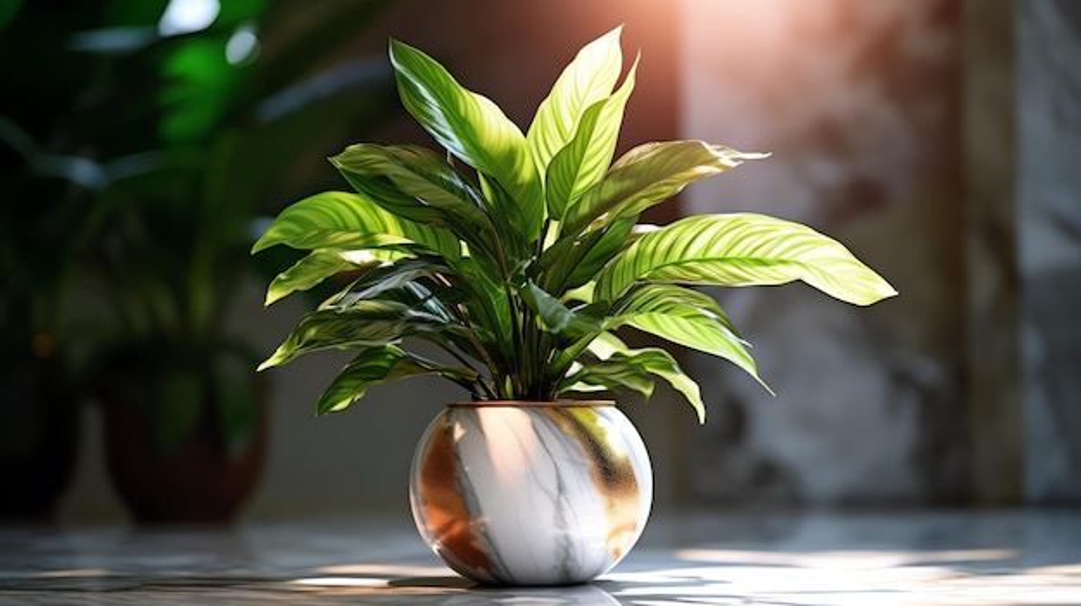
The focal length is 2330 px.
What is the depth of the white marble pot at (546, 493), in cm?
171.4
